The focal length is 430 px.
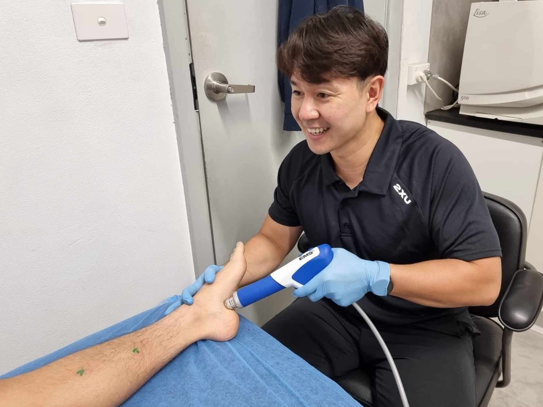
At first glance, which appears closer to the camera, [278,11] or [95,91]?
[95,91]

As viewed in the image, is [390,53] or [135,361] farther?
[390,53]

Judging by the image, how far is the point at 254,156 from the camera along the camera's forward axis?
147 centimetres

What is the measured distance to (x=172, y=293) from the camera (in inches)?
54.0

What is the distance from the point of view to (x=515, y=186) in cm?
173

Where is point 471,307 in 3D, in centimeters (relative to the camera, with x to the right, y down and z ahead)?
(57, 30, 120)

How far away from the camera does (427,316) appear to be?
1110 millimetres

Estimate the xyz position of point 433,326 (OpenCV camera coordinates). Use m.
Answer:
(0.42, 0.32, 1.11)

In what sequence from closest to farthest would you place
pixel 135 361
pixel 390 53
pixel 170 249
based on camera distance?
pixel 135 361 < pixel 170 249 < pixel 390 53

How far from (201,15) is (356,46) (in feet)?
1.58

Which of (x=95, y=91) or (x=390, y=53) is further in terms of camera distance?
(x=390, y=53)

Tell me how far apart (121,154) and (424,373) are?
3.05 ft

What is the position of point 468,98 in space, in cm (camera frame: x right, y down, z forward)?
(84, -45, 178)

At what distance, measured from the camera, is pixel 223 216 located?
1.42m

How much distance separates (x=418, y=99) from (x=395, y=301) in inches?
45.0

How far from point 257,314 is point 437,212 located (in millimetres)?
899

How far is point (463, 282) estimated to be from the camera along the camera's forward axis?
3.15 ft

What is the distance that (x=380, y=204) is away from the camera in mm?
1058

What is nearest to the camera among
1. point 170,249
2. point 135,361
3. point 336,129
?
point 135,361

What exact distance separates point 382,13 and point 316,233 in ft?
3.44

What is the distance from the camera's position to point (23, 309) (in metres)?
1.09

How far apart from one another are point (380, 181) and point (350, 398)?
50 cm

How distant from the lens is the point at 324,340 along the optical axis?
1164 millimetres
